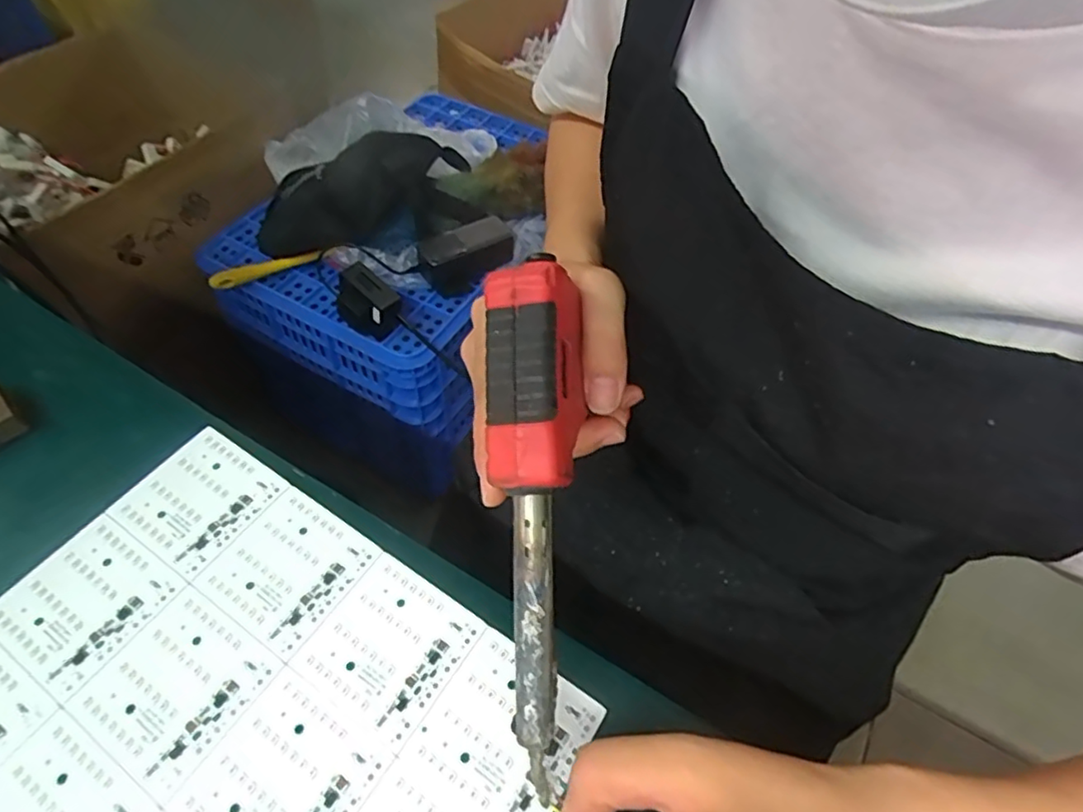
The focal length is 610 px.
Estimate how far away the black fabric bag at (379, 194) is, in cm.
88.7
